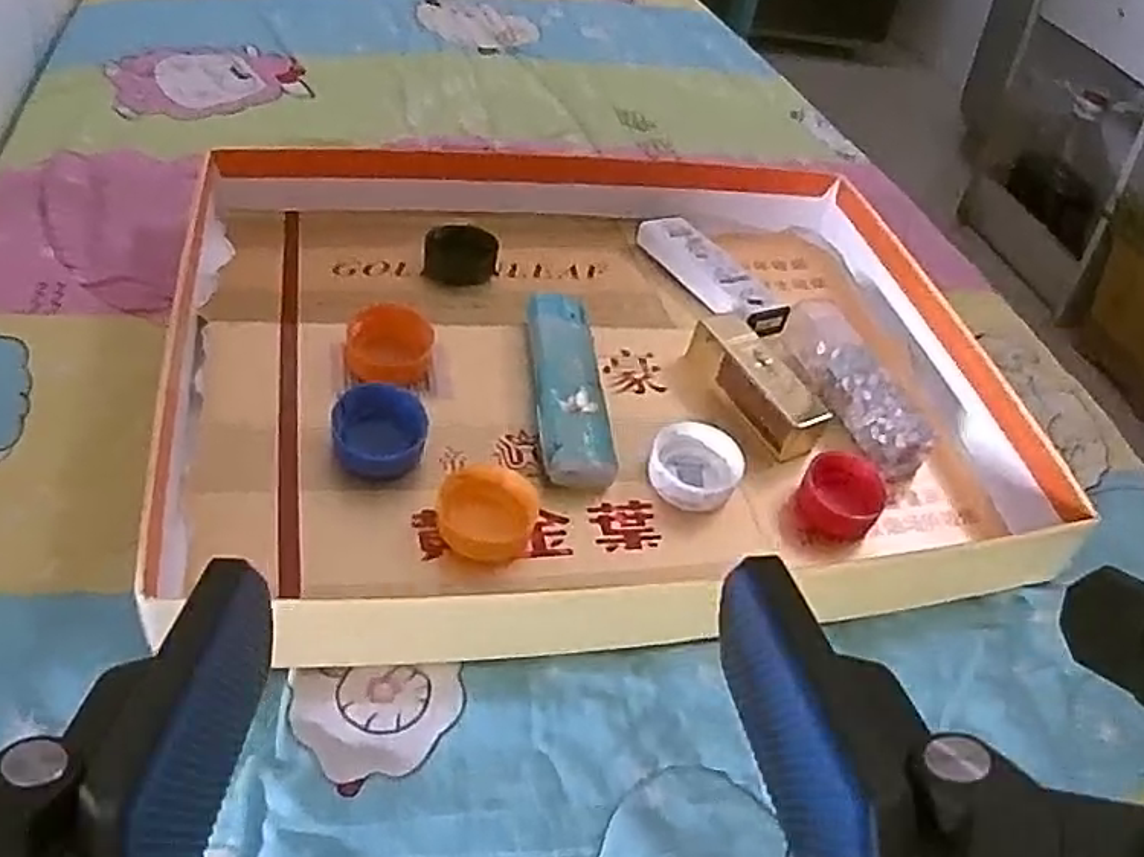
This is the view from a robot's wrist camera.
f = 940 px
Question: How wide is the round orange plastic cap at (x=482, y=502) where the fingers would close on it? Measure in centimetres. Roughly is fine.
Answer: 3

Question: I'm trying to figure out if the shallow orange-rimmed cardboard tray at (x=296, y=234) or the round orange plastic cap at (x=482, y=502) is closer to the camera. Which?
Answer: round orange plastic cap

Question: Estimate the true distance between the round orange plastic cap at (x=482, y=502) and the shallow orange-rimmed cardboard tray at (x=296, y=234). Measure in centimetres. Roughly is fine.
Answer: 17

